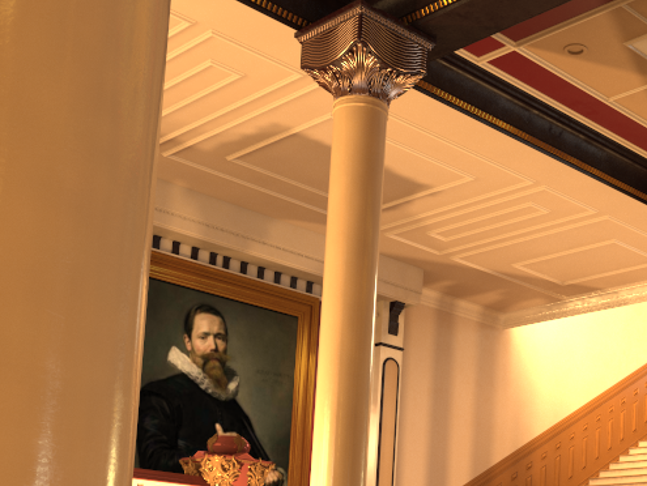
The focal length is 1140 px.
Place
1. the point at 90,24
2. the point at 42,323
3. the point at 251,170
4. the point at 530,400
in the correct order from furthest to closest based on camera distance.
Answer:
1. the point at 530,400
2. the point at 251,170
3. the point at 90,24
4. the point at 42,323

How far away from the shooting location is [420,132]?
10.5 meters

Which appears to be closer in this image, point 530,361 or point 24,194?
point 24,194

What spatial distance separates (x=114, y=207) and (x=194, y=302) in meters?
10.9

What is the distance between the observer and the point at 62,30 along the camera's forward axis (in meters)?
1.65

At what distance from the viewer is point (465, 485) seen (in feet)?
48.8

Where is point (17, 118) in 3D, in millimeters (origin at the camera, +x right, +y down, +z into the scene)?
(-388, -149, 1601)

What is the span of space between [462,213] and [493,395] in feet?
13.7

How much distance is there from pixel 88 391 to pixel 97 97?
39cm

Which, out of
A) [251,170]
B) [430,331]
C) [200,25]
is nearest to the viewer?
[200,25]

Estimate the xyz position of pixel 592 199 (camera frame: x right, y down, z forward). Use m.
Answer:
(2.70, -0.46, 11.60)

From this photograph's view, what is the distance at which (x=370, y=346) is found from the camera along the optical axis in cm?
731

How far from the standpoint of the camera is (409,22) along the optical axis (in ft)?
26.0

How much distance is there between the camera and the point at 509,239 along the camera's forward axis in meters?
13.0

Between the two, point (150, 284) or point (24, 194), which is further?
point (150, 284)

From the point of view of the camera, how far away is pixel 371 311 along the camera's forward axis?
738 centimetres

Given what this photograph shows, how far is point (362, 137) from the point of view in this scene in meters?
7.66

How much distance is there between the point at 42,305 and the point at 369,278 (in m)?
5.91

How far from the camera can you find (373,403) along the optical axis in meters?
13.8

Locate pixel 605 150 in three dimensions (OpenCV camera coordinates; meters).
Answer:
(2.42, -0.81, 10.01)

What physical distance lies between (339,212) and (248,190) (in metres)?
4.72

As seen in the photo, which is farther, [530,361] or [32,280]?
[530,361]

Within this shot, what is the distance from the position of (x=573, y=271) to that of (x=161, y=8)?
1250cm
